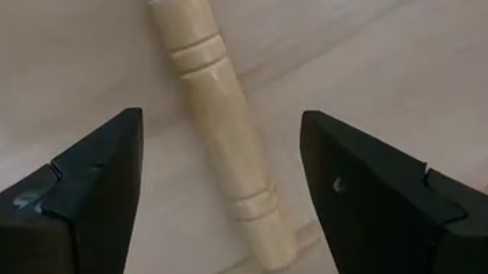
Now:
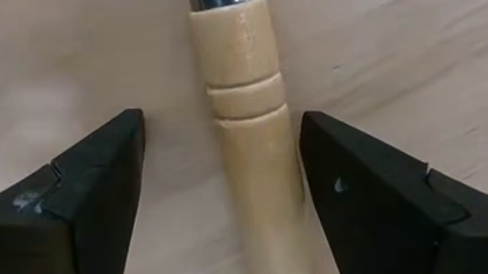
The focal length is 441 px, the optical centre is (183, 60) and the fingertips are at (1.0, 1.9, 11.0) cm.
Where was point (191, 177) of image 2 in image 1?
[161, 125]
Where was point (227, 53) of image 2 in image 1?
[179, 24]
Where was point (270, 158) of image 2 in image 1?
[224, 98]
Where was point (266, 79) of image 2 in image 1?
[210, 39]
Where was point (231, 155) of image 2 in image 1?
[193, 101]
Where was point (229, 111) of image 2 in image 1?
[188, 66]
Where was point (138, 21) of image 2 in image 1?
[105, 11]
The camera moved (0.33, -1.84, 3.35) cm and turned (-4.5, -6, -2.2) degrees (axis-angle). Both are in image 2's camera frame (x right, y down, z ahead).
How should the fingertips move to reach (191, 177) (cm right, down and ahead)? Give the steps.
Same point in image 1: (161, 125)
Lens distortion: small
With the camera's turn undone = (161, 125) rotated by (4.5, 6, 2.2) degrees = (205, 90)
Disparity in y = 90 − 177 = -87 px
Pixels from centre = 90 − 60 = 30 px
Depth = (focal length × move down − pixels from centre × move ahead) ÷ disparity = (441 × (-1.84) − 30 × 3.35) ÷ (-87) = (-811.44 − 100.5) ÷ (-87) = -911.94 ÷ (-87) = 10.5 cm
Right of the camera = (x − centre x) × depth ÷ focal length = (191 − 183) × 10.5 ÷ 441 = 0.2 cm
Down from the camera = (y − centre y) × depth ÷ focal length = (177 − 60) × 10.5 ÷ 441 = 2.8 cm
From the fingertips = (right, down, depth) − fingertips = (0.2, 2.8, 10.5) − (1.0, 1.9, 11.0) = (-0.8, 0.9, -0.5) cm
Would the fingertips close on that exact spot? yes
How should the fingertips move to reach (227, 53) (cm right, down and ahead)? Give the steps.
Same point in image 1: (179, 24)
Lens distortion: small
With the camera's turn undone = (179, 24) rotated by (4.5, 6, 2.2) degrees = (228, -11)
Disparity in y = -11 − 53 = -64 px
Pixels from centre = -11 − 60 = -71 px
Depth = (focal length × move down − pixels from centre × move ahead) ÷ disparity = (441 × (-1.84) − (-71) × 3.35) ÷ (-64) = (-811.44 − (-237.85)) ÷ (-64) = -573.59 ÷ (-64) = 9.0 cm
Right of the camera = (x − centre x) × depth ÷ focal length = (227 − 183) × 9.0 ÷ 441 = 0.9 cm
Down from the camera = (y − centre y) × depth ÷ focal length = (53 − 60) × 9.0 ÷ 441 = -0.1 cm
From the fingertips = (right, down, depth) − fingertips = (0.9, -0.1, 9.0) − (1.0, 1.9, 11.0) = (-0.1, -2.0, -2.0) cm
Would the fingertips close on that exact spot? no
